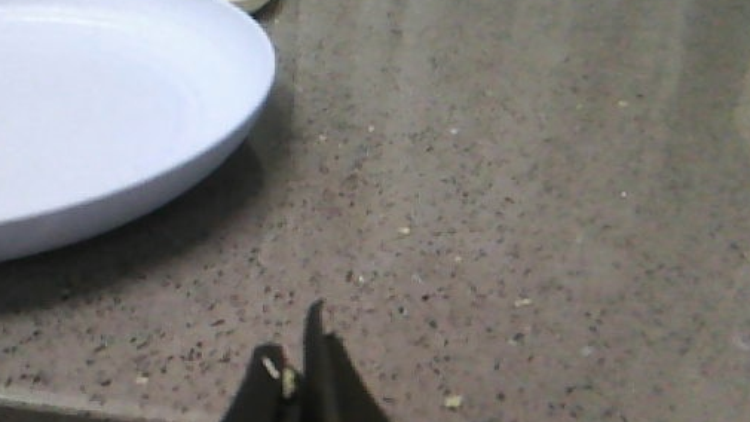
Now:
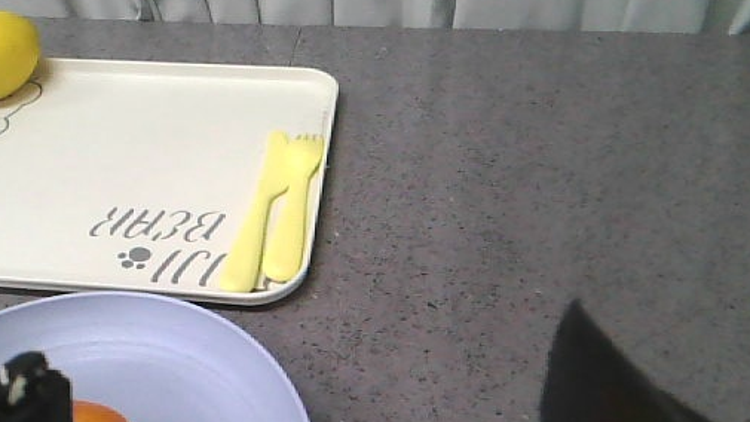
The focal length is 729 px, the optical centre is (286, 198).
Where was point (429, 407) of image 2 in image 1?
[391, 84]
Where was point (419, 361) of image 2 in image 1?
[381, 60]
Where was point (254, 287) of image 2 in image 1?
hidden
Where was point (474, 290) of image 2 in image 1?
[439, 26]
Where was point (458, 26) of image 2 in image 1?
out of view
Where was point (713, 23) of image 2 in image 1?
out of view
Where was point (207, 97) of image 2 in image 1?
out of view
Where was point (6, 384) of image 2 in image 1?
on the gripper
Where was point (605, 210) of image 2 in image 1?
out of view
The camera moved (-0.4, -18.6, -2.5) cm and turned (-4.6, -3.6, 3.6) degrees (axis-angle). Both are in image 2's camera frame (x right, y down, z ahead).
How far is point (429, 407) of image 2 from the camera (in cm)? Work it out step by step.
Same point in image 1: (391, 84)
Lens distortion: small
Corrected for the turn = (391, 84) rotated by (4.6, 3.6, -3.6) degrees = (431, 14)
Shift in y = 14 - 407 = -393 px
Pixels from centre = 14 - 198 = -184 px
Depth = (focal length * move down - pixels from centre * move ahead) / shift = (729 * (-18.6) - (-184) * (-2.5)) / (-393) = (-13559.4 - 460) / (-393) = -14019.4 / (-393) = 35.7 cm
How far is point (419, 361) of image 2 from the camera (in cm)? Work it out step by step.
Same point in image 1: (381, 60)
Lens distortion: small
Corrected for the turn = (381, 60) rotated by (4.6, 3.6, -3.6) degrees = (419, -11)
Shift in y = -11 - 361 = -372 px
Pixels from centre = -11 - 198 = -209 px
Depth = (focal length * move down - pixels from centre * move ahead) / shift = (729 * (-18.6) - (-209) * (-2.5)) / (-372) = (-13559.4 - 522.5) / (-372) = -14081.9 / (-372) = 37.9 cm
